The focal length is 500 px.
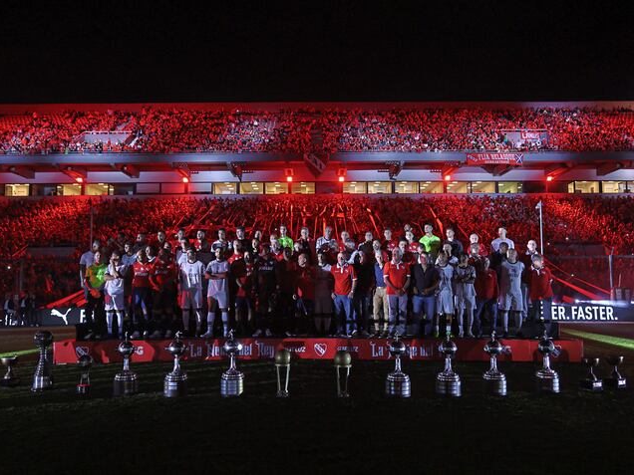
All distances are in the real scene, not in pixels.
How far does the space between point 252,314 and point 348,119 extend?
23194 millimetres

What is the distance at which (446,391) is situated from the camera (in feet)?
24.0

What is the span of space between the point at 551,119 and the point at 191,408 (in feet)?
107

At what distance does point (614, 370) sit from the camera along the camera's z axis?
316 inches

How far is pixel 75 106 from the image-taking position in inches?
1330

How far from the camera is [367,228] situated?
2682cm

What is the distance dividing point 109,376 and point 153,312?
2.75 m

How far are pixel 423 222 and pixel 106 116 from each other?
21.8m

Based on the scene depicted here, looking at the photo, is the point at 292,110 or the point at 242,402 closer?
the point at 242,402

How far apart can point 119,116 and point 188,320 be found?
2576cm

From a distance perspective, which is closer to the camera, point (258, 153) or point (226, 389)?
point (226, 389)

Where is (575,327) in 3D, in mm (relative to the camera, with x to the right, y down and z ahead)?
(9505, 3297, 18442)

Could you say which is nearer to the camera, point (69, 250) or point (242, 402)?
point (242, 402)

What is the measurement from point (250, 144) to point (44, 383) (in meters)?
23.6

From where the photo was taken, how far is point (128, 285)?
11.7 meters

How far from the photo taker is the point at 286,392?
7335 millimetres

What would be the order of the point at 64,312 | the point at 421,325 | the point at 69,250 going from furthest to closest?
the point at 69,250, the point at 64,312, the point at 421,325

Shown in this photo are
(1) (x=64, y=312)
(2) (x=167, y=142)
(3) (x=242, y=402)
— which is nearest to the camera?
(3) (x=242, y=402)

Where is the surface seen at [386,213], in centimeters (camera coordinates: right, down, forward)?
(393, -136, 2845)

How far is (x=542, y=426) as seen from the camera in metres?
5.78

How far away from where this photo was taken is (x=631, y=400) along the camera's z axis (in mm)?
7091

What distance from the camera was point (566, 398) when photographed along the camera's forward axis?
722 centimetres

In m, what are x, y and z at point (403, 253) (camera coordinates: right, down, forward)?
(1.96, 0.36, 11.39)
